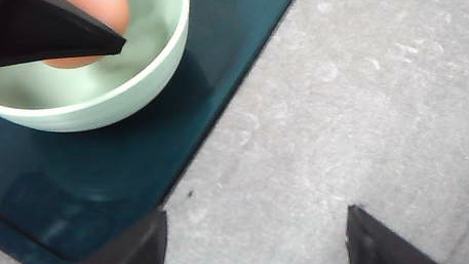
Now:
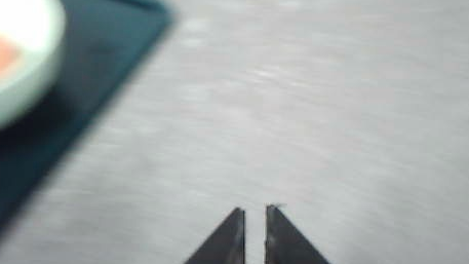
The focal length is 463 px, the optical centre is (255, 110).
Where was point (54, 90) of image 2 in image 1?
[185, 66]
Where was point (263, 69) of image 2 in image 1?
[407, 43]
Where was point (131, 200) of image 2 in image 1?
[267, 198]
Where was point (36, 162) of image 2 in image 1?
[173, 150]
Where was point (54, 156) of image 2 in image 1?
[190, 145]
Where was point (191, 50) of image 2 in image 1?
[324, 17]
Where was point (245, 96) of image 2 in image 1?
[387, 77]
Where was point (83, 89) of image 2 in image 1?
[213, 66]
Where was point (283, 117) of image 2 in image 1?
[432, 106]
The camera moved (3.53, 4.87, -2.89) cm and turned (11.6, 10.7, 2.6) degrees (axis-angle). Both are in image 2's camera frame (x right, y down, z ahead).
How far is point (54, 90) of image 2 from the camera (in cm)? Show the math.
Match in image 1: (185, 66)
Lens distortion: small
Corrected for the turn = (185, 66) rotated by (-11.6, -10.7, -2.6) degrees = (93, 166)
Disparity in y = 166 - 90 = 76 px
Pixels from centre = 166 - 110 = 56 px
Depth = (focal length * move down - pixels from centre * move ahead) / disparity = (463 * 4.87 - 56 * (-2.89)) / 76 = (2254.81 - (-161.84)) / 76 = 2416.65 / 76 = 31.8 cm
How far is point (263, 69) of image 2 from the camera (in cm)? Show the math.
Match in image 1: (407, 43)
Lens distortion: small
Corrected for the turn = (407, 43) rotated by (-11.6, -10.7, -2.6) degrees = (314, 134)
Disparity in y = 134 - 69 = 65 px
Pixels from centre = 134 - 110 = 24 px
Depth = (focal length * move down - pixels from centre * move ahead) / disparity = (463 * 4.87 - 24 * (-2.89)) / 65 = (2254.81 - (-69.36)) / 65 = 2324.17 / 65 = 35.8 cm
